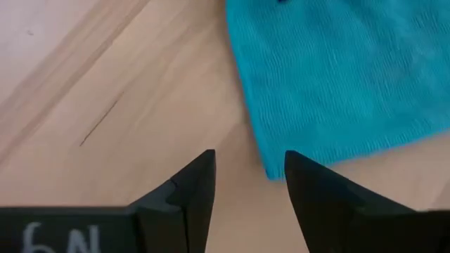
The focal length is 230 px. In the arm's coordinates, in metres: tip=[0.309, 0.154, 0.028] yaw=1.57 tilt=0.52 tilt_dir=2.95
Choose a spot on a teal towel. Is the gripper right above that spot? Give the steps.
Teal towel: pixel (342, 60)
Going straight down, the gripper lands at: (235, 164)
Offset right in the picture ≈ 0.072 m
Offset up in the picture ≈ 0.070 m
Picture right, in the arm's axes = (cos(yaw), sin(yaw)) = (cos(1.57), sin(1.57)) = (0.001, 1.000)
Picture up, in the arm's axes = (-sin(yaw), cos(yaw)) = (-1.000, 0.001)
Move = offset right · picture right + offset up · picture up = 0.072 · (0.001, 1.000) + 0.070 · (-1.000, 0.001) = (-0.070, 0.072) m
Target = tip + move = (0.309, 0.154) + (-0.070, 0.072) = (0.239, 0.226) m
Length of the move = √((-0.070)² + 0.072²) = 0.100 m
Lined up (within 0.02 m)? 0.100 ≥ 0.02, so no
